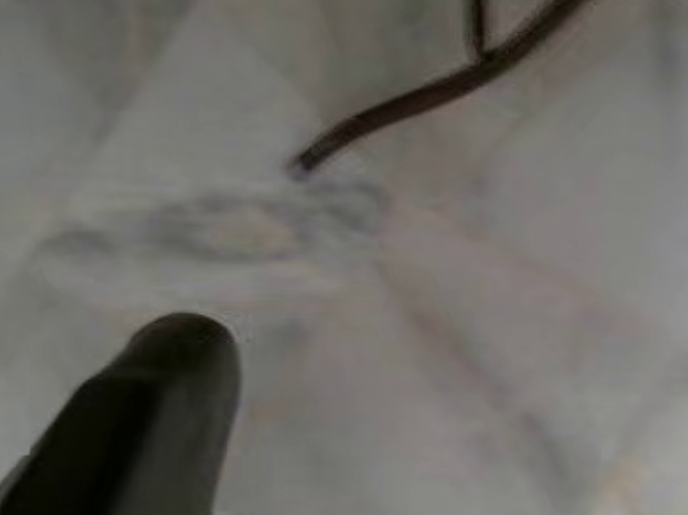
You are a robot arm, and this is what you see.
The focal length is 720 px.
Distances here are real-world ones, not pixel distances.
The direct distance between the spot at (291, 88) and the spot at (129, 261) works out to 25.8 cm.
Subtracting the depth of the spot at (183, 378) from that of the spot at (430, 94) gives 50.9 cm.
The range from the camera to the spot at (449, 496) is 61.7 cm.
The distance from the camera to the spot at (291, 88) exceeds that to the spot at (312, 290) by 11.0 cm.
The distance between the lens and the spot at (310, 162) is 71.2 cm.
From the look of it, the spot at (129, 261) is 77.6 cm from the camera.
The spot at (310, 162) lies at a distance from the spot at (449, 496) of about 34.6 cm.
